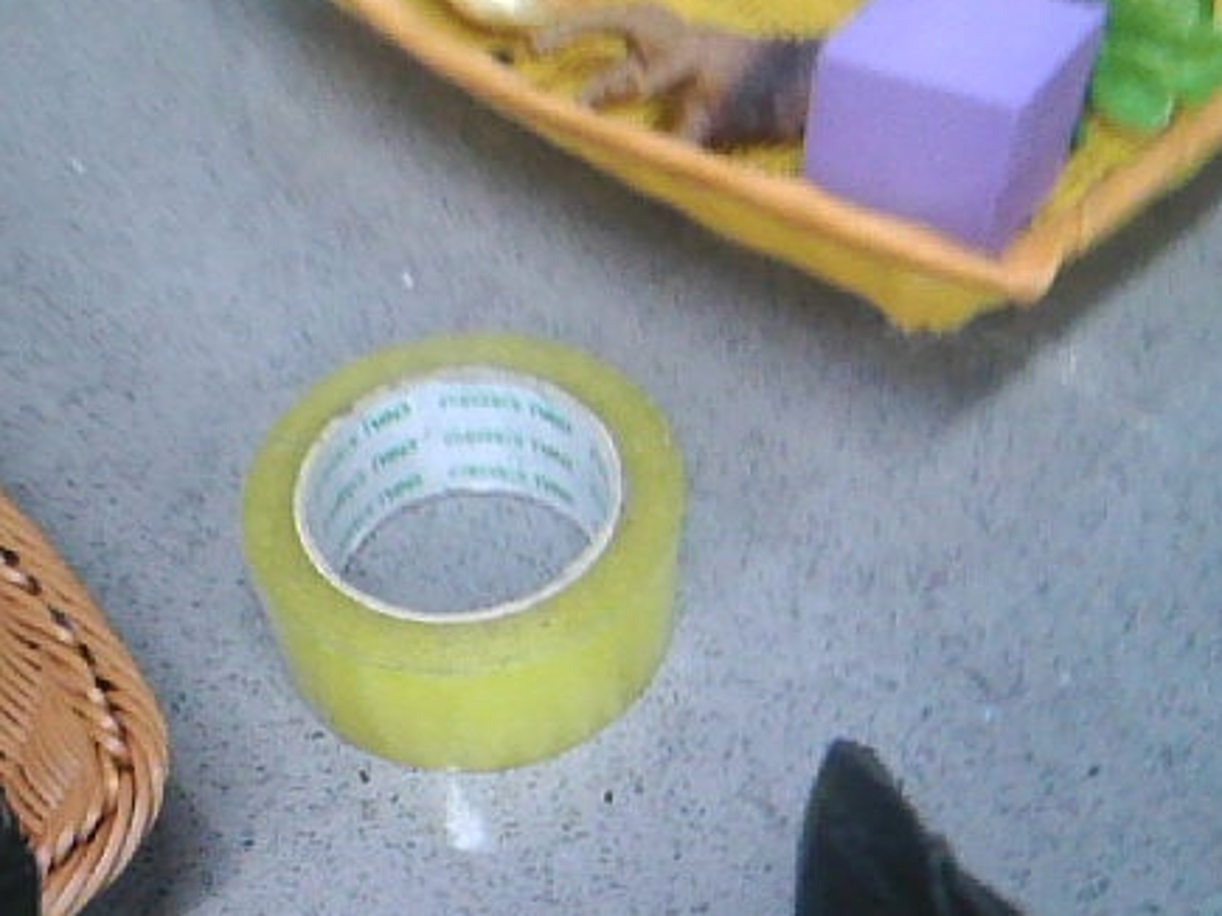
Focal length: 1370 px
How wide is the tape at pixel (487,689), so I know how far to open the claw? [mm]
Maybe 103 millimetres.
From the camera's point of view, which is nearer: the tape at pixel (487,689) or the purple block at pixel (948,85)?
Should be the tape.
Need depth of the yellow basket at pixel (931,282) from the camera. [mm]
355 millimetres.
